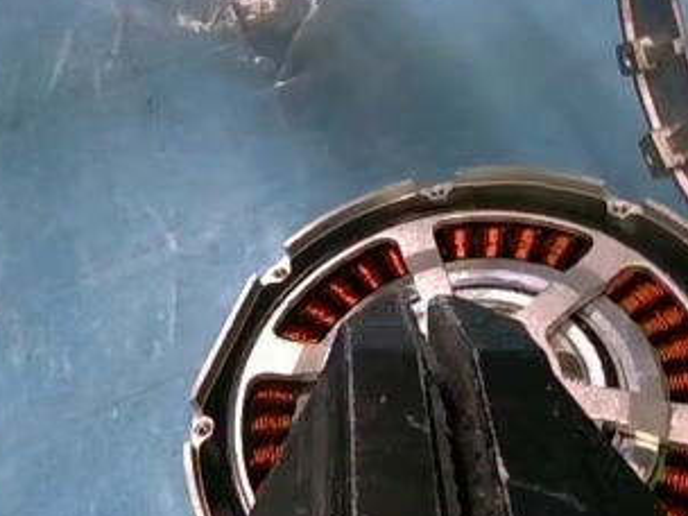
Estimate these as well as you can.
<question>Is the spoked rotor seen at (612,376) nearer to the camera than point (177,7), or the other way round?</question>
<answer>The spoked rotor seen at (612,376)</answer>
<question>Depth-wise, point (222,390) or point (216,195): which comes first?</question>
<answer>Point (222,390)</answer>
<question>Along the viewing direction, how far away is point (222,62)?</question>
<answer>26.1cm</answer>
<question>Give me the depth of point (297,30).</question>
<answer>26.3cm</answer>
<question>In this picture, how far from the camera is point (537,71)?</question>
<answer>22.7cm</answer>
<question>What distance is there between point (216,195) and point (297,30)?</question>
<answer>6.6cm</answer>
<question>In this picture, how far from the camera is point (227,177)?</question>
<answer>22.8cm</answer>
